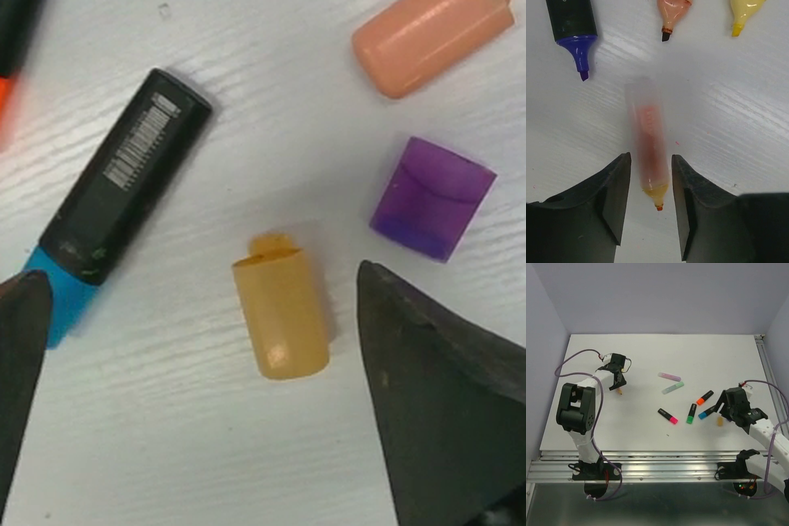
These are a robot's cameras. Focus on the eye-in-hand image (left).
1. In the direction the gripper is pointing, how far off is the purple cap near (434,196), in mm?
39 millimeters
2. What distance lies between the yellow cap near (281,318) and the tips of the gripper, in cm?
5.9 centimeters
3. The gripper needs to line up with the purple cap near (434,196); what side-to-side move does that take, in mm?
right: 67 millimeters
